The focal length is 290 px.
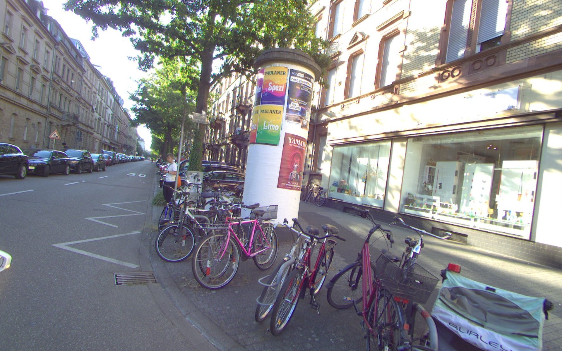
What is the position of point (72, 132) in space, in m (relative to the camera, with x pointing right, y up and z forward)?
(-29.99, 7.02, 41.22)

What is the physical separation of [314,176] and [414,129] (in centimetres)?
750

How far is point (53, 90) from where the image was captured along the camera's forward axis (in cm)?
3271

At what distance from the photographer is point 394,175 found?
36.1 feet

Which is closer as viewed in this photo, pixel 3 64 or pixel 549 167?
pixel 549 167

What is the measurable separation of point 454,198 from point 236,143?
81.4 ft

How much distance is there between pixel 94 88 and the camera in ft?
167

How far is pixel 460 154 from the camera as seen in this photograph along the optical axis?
43.6 ft

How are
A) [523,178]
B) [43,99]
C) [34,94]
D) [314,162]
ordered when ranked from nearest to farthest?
[523,178]
[314,162]
[34,94]
[43,99]

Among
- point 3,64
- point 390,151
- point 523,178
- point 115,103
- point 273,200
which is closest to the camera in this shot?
point 273,200

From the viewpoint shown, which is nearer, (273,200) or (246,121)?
(273,200)

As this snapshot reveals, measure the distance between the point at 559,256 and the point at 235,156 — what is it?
31.6 meters

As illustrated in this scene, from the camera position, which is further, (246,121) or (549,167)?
(246,121)

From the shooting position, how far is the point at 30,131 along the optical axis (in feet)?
92.4

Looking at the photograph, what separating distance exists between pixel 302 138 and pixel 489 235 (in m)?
5.69

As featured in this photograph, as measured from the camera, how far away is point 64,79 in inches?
1415

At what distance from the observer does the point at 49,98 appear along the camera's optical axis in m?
31.7

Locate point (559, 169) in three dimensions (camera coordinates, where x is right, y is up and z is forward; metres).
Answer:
(6.29, 0.31, 6.56)

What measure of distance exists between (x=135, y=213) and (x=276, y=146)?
4.98m

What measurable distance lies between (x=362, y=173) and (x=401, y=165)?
2.90 metres

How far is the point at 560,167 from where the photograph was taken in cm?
655

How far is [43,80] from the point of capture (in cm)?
3028

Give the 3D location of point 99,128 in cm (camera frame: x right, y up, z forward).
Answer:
(-3772, 1089, 5970)
